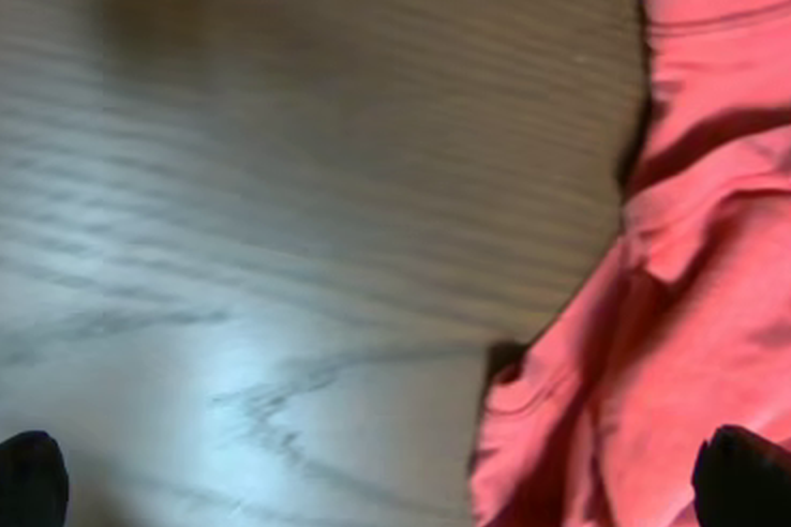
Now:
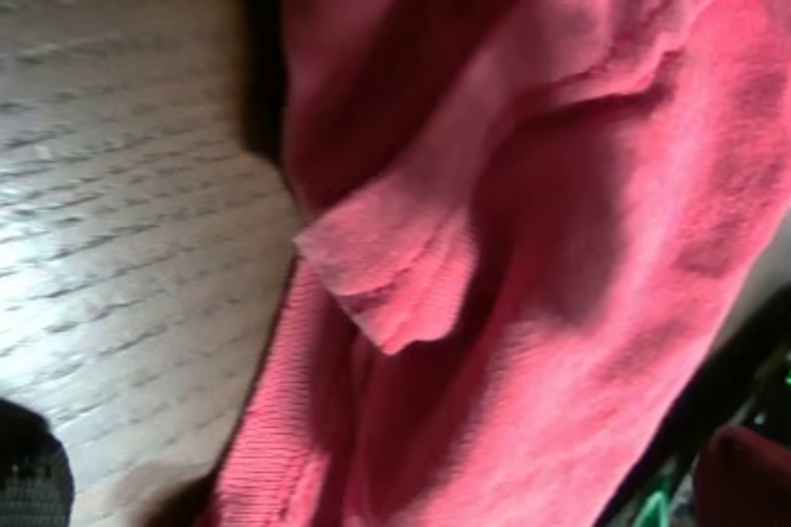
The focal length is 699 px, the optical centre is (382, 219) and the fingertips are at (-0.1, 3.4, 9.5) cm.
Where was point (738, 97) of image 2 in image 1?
out of view
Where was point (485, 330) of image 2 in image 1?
[696, 280]
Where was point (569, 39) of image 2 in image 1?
[760, 157]
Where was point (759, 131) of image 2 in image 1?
out of view
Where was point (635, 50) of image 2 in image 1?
out of view
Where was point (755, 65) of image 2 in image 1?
out of view
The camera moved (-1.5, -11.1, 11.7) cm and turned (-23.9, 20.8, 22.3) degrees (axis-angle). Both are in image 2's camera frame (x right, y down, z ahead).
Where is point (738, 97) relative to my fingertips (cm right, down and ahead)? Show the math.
Match in image 1: out of view, so can't triangulate
Depth ≈ 9.9 cm
Right of the camera = (x − centre x) × depth ÷ focal length = (738 − 382) × 9.9 ÷ 699 = 5.0 cm
Down from the camera = (y − centre y) × depth ÷ focal length = (97 − 219) × 9.9 ÷ 699 = -1.7 cm
From the fingertips = (right, down, depth) − fingertips = (5.0, -1.7, 9.9) − (-0.1, 3.4, 9.5) = (5.1, -5.1, 0.4) cm
Between the fingers? no
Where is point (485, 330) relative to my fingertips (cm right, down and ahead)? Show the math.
Match in image 1: (696, 280)
Lens distortion: small
With the camera's turn undone = (696, 280) rotated by (23.9, -20.8, -22.3) degrees = (381, -85)
Shift in y = -85 − 330 = -415 px
Pixels from centre = -85 − 219 = -304 px
Depth = (focal length × move down − pixels from centre × move ahead) ÷ shift = (699 × (-11.1) − (-304) × 11.7) ÷ (-415) = (-7758.9 − (-3556.8)) ÷ (-415) = -4202.1 ÷ (-415) = 10.1 cm
Right of the camera = (x − centre x) × depth ÷ focal length = (485 − 382) × 10.1 ÷ 699 = 1.5 cm
Down from the camera = (y − centre y) × depth ÷ focal length = (330 − 219) × 10.1 ÷ 699 = 1.6 cm
From the fingertips = (right, down, depth) − fingertips = (1.5, 1.6, 10.1) − (-0.1, 3.4, 9.5) = (1.6, -1.8, 0.6) cm
Between the fingers? maybe
